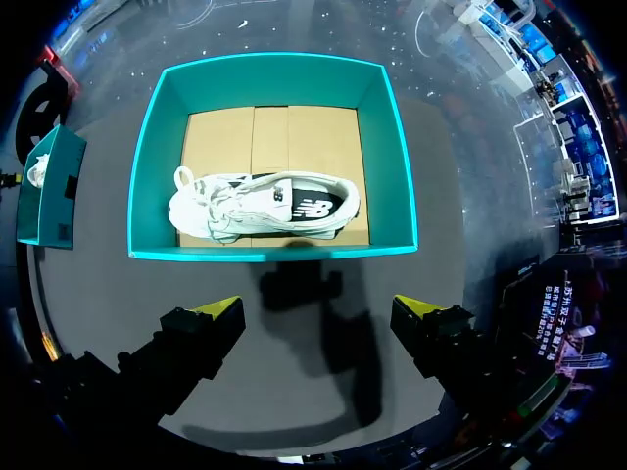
Prompt: nearer the camera? pixel x=237, y=372 or pixel x=288, y=70
Tell me briefly.
Response: It's pixel x=288, y=70.

Prompt: Pixel x=211, y=63: less than 50 centimeters from camera? Return a boolean.
Response: true

Prompt: Ranking pixel x=389, y=398 and pixel x=464, y=134 by distance from the camera, which comes out farther? Tell me briefly.
Response: Pixel x=464, y=134 sits farther back.

Prompt: Tell me how far it is between pixel x=430, y=133 and pixel x=159, y=156. (Unit: cm) Tell me briefly.
Response: Estimated: 58.1 centimeters.

Prompt: I'm wondering how far pixel x=237, y=372 is from pixel x=464, y=134. (Unit: cm) Tell me briefly.
Response: 217.9 centimeters or so.

Prompt: Can you tell if pixel x=159, y=156 is closer to the camera than pixel x=430, y=133? Return a boolean.
Response: true

Prompt: How far is pixel x=211, y=63 from pixel x=288, y=70? (Unit: cm) Tell me briefly.
Response: Just about 12.7 centimeters.

